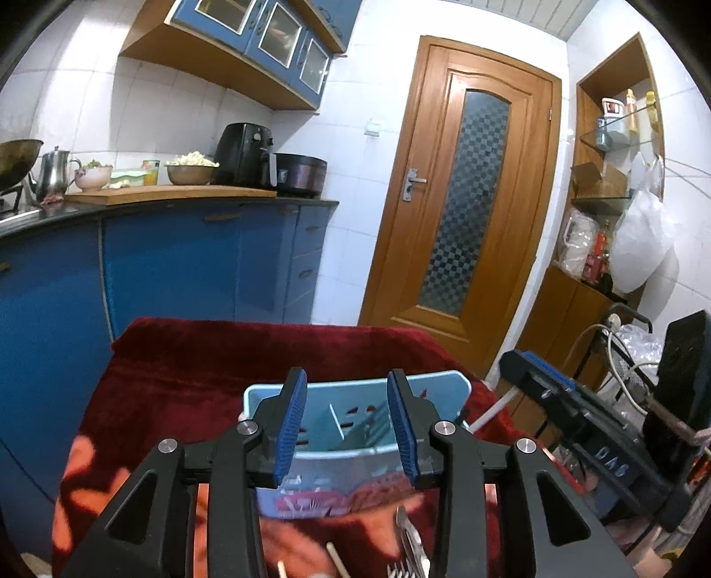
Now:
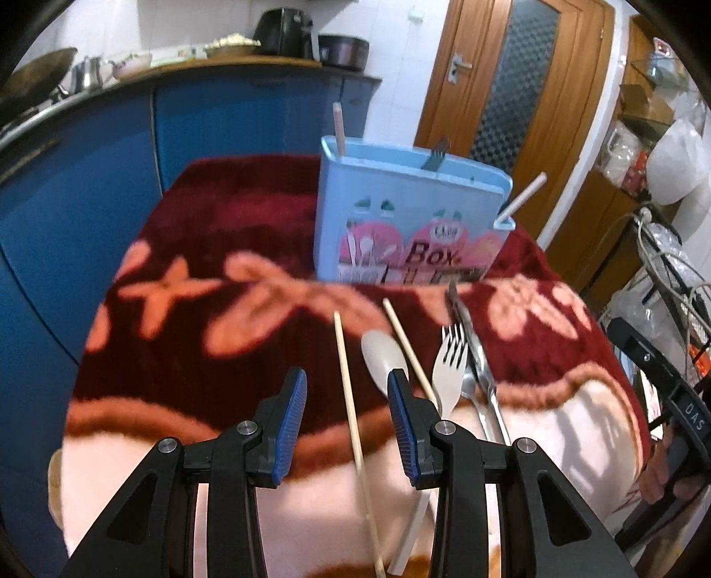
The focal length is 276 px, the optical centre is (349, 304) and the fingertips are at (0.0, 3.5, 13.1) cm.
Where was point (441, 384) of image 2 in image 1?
out of view
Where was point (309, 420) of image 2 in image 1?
out of view
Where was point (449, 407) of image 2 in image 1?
out of view
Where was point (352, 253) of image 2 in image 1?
[291, 505]
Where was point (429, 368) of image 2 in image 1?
out of view
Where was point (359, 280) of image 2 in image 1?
[302, 517]
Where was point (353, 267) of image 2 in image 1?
[294, 513]
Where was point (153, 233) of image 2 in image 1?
[94, 432]
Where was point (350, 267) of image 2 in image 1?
[291, 513]
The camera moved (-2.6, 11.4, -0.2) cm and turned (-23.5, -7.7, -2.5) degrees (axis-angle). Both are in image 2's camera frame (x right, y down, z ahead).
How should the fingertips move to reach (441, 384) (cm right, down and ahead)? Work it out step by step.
Same point in image 1: out of view, so can't triangulate
Estimated depth: about 17.3 cm
Right of the camera: about 6.2 cm
Down from the camera: about 5.4 cm
Offset = (right, down, depth) - fingertips = (6.2, 5.4, 17.3) - (0.0, 3.5, 13.1) = (6.2, 1.9, 4.2) cm
Would closing now pinch that exact spot? no
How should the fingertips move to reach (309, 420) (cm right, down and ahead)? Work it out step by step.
Same point in image 1: out of view, so can't triangulate
Estimated depth: about 15.1 cm
Right of the camera: about -2.4 cm
Down from the camera: about 6.8 cm
Offset = (right, down, depth) - fingertips = (-2.4, 6.8, 15.1) - (0.0, 3.5, 13.1) = (-2.4, 3.3, 2.0) cm
Would closing now pinch that exact spot? no
